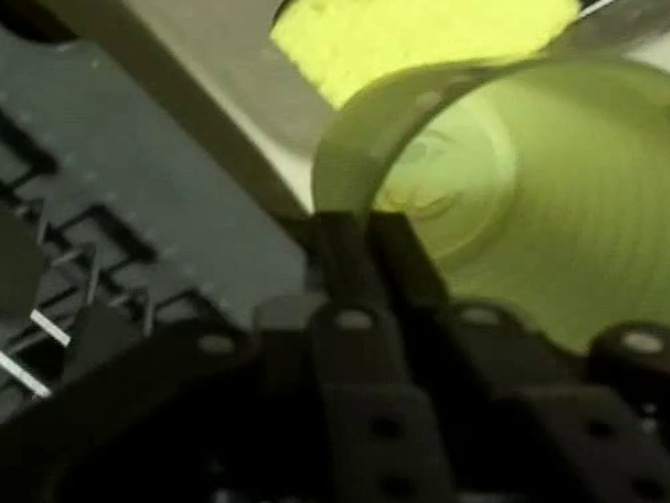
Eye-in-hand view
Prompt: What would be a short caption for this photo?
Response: Gripper at a green cup's rim

Prompt: Which would the camera see as farther away: the spot at pixel (364,502) or the dish rack at (92,118)?
Response: The dish rack at (92,118)

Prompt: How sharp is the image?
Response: The image is rather soft and blurry.

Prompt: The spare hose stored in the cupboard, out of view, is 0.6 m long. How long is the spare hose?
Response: The spare hose is 0.6 m long.

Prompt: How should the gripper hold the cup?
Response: Gently, by the rim

